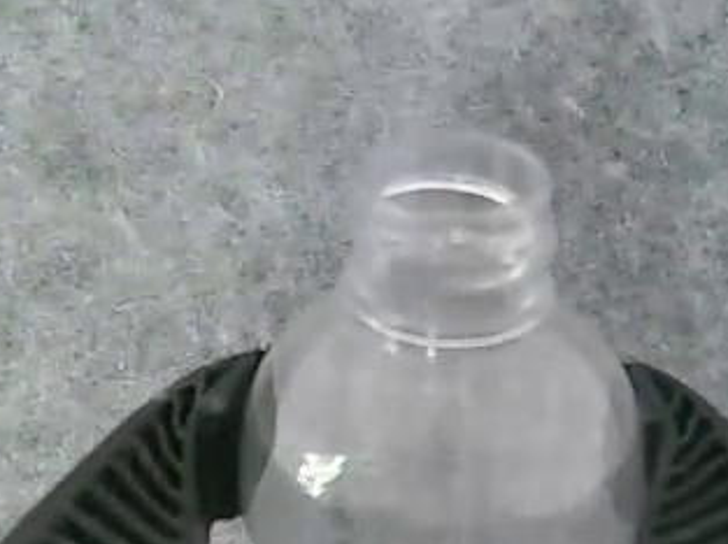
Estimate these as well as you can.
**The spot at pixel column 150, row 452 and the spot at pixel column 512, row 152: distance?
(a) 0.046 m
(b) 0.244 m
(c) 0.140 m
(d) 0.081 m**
(c)

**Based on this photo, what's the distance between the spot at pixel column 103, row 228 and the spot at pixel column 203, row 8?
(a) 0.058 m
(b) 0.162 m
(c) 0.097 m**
(a)

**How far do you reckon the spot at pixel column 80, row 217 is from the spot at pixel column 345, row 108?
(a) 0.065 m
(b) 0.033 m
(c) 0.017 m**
(a)

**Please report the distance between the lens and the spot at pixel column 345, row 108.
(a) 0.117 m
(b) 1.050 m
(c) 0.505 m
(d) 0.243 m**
(d)

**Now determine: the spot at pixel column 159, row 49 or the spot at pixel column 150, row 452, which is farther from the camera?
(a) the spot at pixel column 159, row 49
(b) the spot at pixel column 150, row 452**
(a)

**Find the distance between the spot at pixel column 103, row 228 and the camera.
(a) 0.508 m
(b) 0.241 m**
(b)

